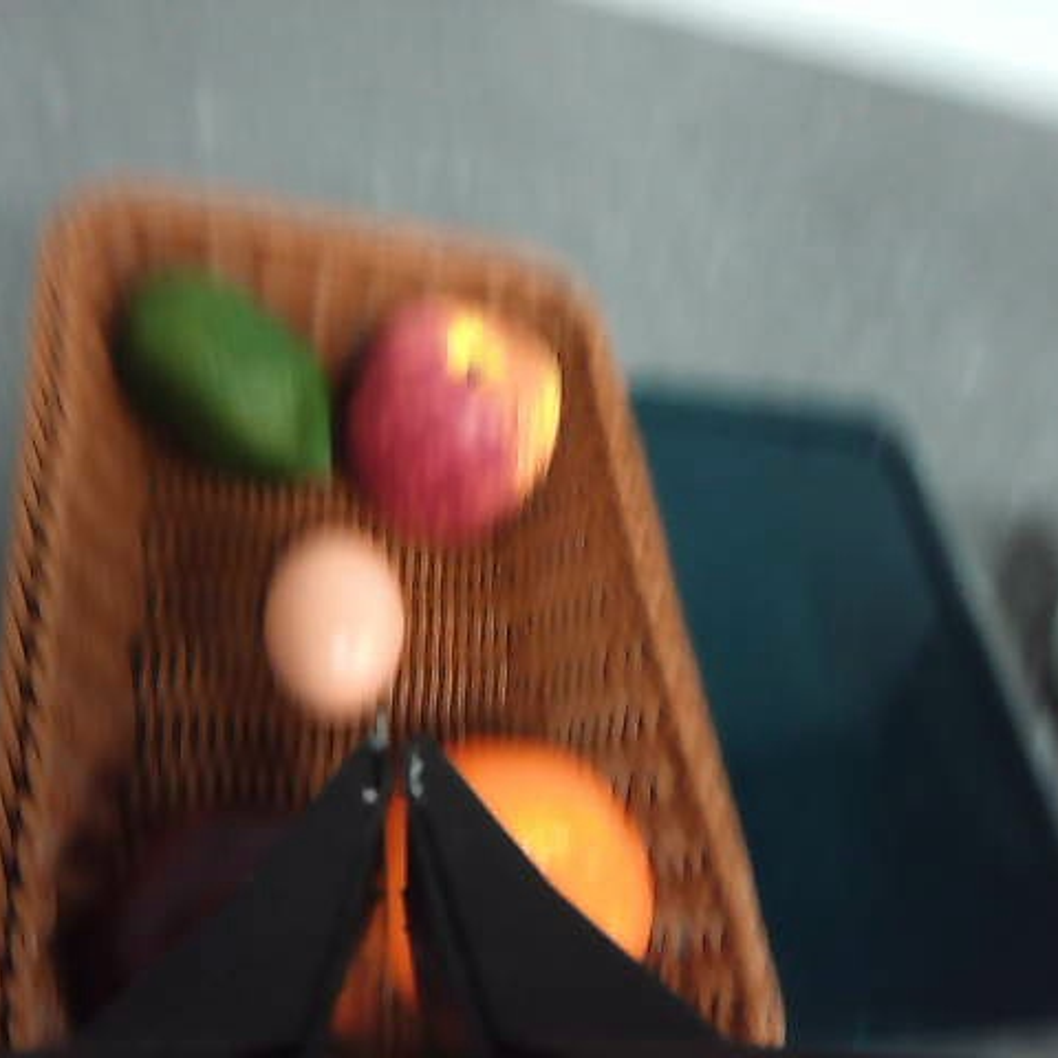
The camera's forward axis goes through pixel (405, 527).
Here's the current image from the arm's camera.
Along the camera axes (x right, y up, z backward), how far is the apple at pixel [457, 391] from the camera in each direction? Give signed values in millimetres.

(16, 42, -306)

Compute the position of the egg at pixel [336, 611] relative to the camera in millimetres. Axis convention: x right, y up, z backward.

(-20, -25, -292)

